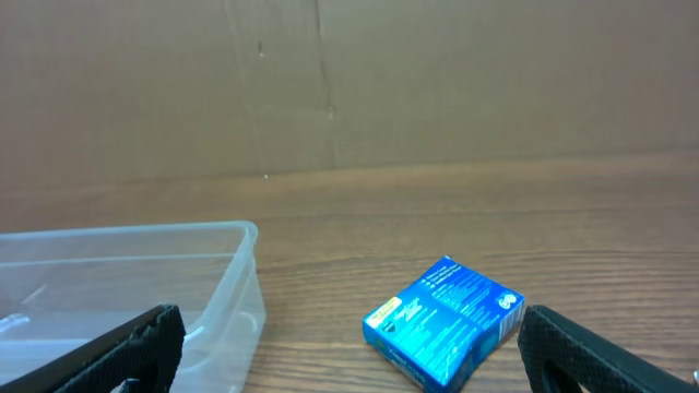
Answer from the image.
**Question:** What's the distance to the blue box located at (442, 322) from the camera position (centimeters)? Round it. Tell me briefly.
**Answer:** Maybe 28 cm.

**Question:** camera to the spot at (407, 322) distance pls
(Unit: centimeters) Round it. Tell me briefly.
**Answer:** 28 cm or so.

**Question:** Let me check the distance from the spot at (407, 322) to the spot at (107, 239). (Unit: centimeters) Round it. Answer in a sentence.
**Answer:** My estimate is 28 cm.

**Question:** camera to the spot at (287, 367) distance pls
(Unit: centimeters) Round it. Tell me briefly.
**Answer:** Looks like 29 cm.

